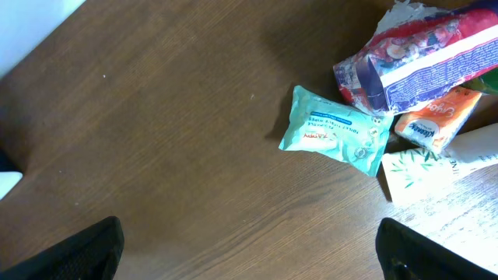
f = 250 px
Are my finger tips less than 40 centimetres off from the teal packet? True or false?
true
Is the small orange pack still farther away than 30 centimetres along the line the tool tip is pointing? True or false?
false
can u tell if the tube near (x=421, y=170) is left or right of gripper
right
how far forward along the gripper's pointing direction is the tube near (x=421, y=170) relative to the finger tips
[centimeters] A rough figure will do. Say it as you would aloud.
eighteen centimetres
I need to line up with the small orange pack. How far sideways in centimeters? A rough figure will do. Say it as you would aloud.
twenty centimetres right
